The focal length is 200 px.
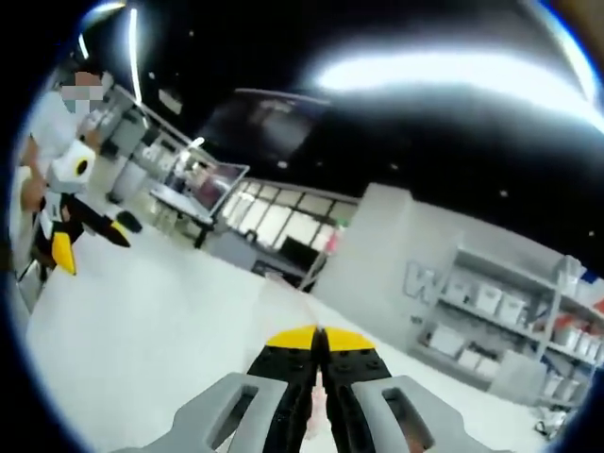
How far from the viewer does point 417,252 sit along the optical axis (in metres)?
2.534

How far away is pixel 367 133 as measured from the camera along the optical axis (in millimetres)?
2613

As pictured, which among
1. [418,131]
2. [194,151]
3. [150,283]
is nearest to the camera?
[150,283]

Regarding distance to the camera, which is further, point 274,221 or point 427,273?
point 274,221

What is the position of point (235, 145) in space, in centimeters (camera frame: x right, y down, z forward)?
(-32.8, -37.1, 72.7)

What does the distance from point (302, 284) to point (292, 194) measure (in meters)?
2.869

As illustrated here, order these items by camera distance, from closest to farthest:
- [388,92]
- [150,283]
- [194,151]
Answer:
[150,283] < [388,92] < [194,151]

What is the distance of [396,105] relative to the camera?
73.28 inches

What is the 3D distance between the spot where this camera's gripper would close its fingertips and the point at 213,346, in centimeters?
24.1

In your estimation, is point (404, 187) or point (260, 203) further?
point (260, 203)

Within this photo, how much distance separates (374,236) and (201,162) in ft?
17.678

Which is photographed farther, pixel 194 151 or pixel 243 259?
pixel 194 151

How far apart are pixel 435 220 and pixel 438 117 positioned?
1.470m

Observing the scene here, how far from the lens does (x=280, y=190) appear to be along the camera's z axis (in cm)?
544.4

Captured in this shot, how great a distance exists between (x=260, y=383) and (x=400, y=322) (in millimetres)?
2760

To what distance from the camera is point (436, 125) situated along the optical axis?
1797 mm

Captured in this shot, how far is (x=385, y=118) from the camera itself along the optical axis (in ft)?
7.087

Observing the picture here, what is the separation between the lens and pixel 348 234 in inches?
122.17

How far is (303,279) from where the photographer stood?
9.815ft

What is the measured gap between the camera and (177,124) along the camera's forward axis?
13.482 feet

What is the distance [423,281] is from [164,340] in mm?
2775

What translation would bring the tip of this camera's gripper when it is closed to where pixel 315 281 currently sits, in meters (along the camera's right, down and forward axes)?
(0.010, 0.664, 2.908)

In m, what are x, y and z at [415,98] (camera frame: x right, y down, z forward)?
(1.120, -1.511, 1.622)

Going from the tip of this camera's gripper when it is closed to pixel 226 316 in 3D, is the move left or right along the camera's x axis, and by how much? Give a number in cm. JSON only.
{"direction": "left", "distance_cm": 20.1}

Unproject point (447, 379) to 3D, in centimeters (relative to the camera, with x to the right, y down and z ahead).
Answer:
(61.0, 66.3, 57.7)

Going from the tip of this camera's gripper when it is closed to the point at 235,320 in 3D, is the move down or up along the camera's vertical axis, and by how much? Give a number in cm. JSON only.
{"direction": "down", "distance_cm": 13.2}

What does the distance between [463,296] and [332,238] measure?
78.78 inches
